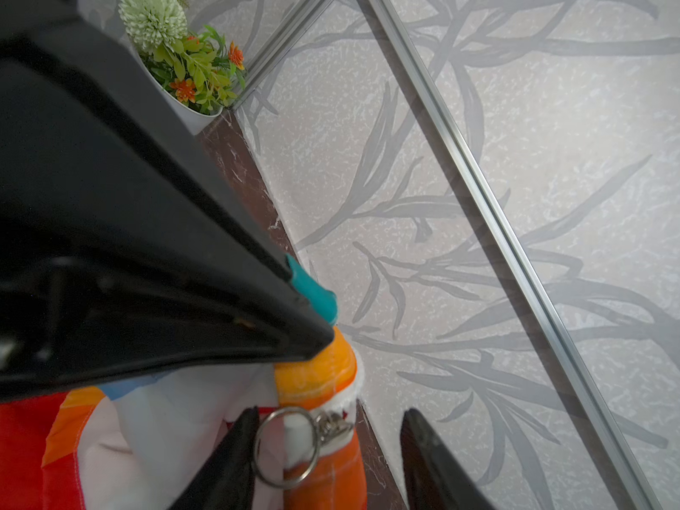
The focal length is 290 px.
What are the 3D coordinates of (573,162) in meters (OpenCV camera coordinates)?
(0.366, -0.136, 0.470)

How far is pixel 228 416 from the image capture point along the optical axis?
0.127 meters

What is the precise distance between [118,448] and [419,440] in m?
0.295

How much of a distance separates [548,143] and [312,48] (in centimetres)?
50.0

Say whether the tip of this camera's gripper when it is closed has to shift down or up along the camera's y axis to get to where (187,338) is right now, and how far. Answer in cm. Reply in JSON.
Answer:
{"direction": "up", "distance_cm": 3.1}

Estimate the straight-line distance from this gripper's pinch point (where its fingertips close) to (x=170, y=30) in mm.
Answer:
405

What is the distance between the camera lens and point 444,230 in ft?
1.839

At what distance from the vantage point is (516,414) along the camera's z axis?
53.7cm

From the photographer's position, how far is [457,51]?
521mm

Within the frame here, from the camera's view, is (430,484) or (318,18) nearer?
(430,484)

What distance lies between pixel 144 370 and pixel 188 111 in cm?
41.6

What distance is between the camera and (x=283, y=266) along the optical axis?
0.070 meters

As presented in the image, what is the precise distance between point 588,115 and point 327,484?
59.1 centimetres

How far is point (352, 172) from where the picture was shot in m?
0.627

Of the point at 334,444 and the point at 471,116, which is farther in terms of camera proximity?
the point at 471,116

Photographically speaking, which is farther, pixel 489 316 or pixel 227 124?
pixel 227 124

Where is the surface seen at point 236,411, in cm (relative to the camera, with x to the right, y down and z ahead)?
(-4.7, 6.6, 12.6)

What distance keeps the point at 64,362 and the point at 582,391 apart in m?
0.619

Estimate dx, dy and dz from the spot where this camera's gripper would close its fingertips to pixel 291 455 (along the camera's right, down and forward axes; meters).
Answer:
(-0.010, 0.008, -0.005)

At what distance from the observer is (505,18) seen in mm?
487

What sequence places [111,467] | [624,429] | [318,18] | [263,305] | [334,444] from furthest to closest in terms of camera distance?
1. [318,18]
2. [624,429]
3. [111,467]
4. [334,444]
5. [263,305]

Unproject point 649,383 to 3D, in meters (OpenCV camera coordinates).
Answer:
(0.467, 0.181, 0.455)

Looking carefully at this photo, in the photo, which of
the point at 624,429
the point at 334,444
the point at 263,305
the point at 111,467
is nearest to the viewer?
the point at 263,305

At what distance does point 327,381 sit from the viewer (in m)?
0.092

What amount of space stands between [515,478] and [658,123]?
588mm

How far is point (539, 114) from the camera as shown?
1.580 ft

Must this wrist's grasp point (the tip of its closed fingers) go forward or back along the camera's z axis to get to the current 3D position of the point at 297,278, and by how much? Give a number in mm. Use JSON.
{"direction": "back", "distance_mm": 21}
